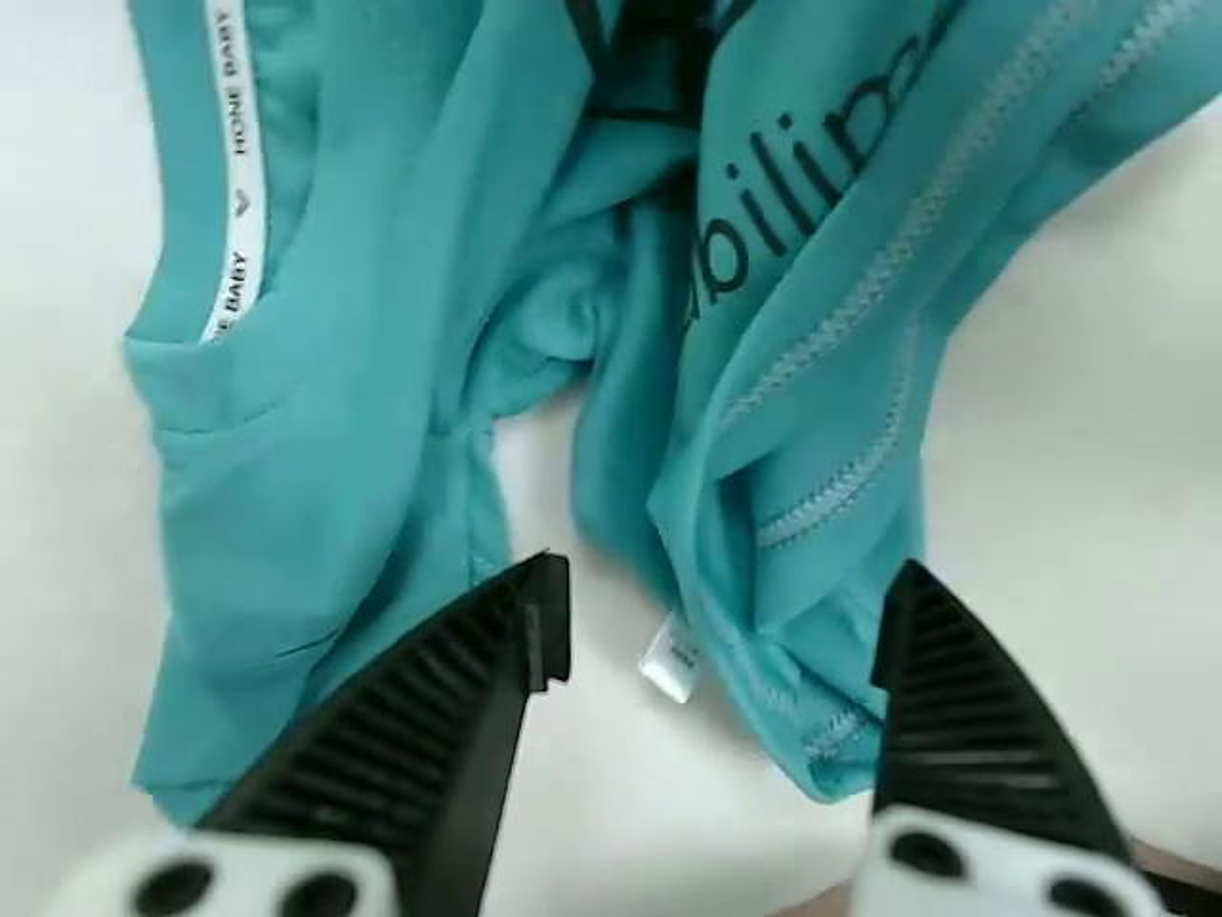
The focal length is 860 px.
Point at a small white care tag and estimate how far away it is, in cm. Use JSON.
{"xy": [669, 661], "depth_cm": 20.5}
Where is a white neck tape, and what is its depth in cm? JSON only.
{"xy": [239, 172], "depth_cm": 19.6}
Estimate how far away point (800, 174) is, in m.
0.139
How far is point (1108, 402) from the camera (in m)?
0.180
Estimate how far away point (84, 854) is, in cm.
24.3
